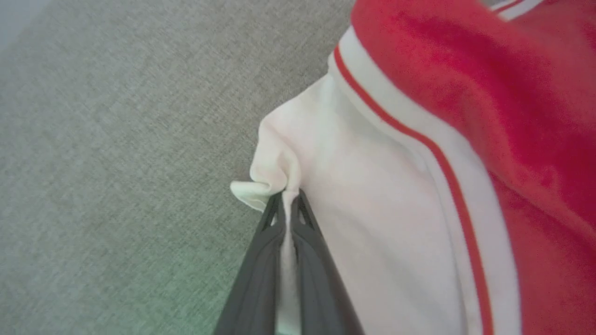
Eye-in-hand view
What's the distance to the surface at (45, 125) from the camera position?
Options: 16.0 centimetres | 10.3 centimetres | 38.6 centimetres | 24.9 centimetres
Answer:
10.3 centimetres
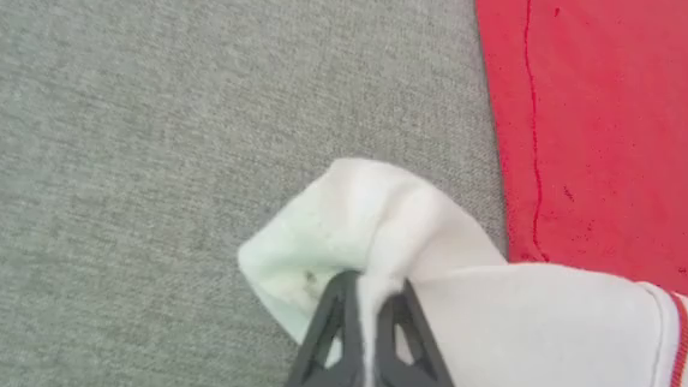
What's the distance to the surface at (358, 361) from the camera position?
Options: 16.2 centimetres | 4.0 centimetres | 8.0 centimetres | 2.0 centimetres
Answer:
8.0 centimetres
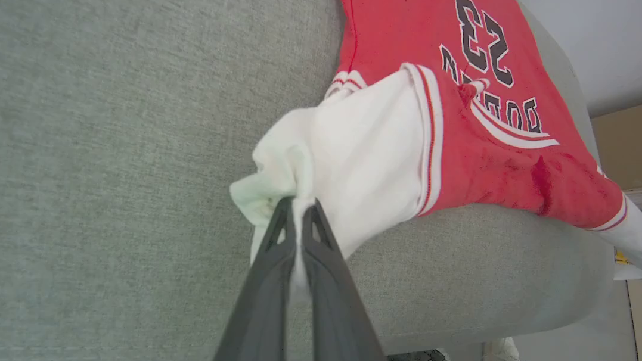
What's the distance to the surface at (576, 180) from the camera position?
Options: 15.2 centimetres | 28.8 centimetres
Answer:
28.8 centimetres
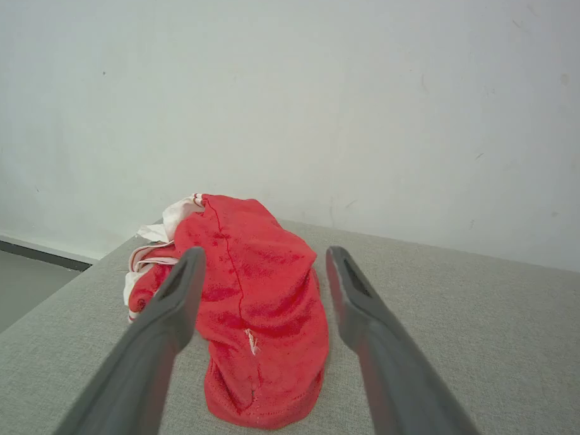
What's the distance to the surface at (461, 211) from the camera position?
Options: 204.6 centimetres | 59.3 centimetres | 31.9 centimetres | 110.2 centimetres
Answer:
59.3 centimetres
